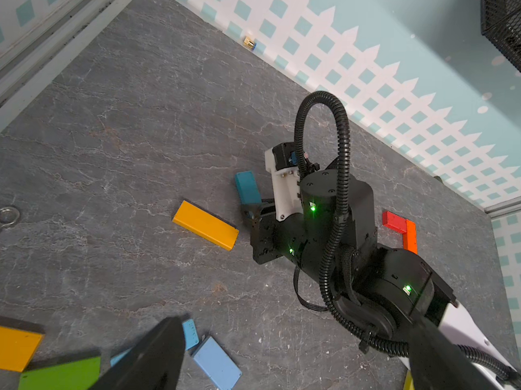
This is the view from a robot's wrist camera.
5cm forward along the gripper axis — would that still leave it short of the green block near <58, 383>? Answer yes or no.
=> Yes.
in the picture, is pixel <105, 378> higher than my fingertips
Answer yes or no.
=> No.
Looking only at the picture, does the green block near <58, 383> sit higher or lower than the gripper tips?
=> Lower.
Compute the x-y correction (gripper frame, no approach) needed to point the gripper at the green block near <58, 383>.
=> 22.5cm to the left, 19.0cm down.
